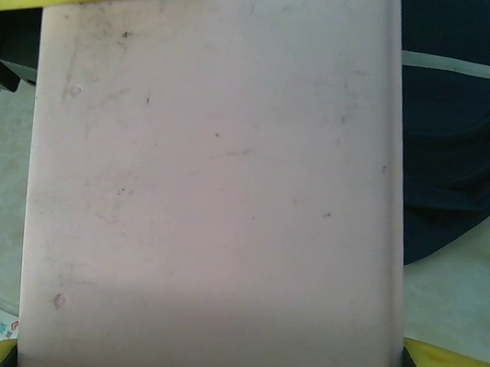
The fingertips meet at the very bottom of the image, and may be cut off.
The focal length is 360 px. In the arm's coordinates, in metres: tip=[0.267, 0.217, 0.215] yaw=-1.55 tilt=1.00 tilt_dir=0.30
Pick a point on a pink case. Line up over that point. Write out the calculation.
Pink case: pixel (211, 212)
Going straight down, the gripper lands at: (204, 361)
Gap right in the picture ≈ 0.013 m
Gap up in the picture ≈ 0.030 m
Picture right, in the arm's axes = (cos(yaw), sin(yaw)) = (cos(-1.55), sin(-1.55)) = (0.021, -1.000)
Picture up, in the arm's axes = (-sin(yaw), cos(yaw)) = (1.000, 0.021)
Move = gap right · picture right + gap up · picture up = 0.013 · (0.021, -1.000) + 0.030 · (1.000, 0.021) = (0.030, -0.012) m
Goal = tip + move = (0.267, 0.217) + (0.030, -0.012) = (0.297, 0.205) m
Distance to move = √(0.030² + (-0.012)²) = 0.032 m
Lined up before moving (within 0.02 m)? 0.032 ≥ 0.02, so no
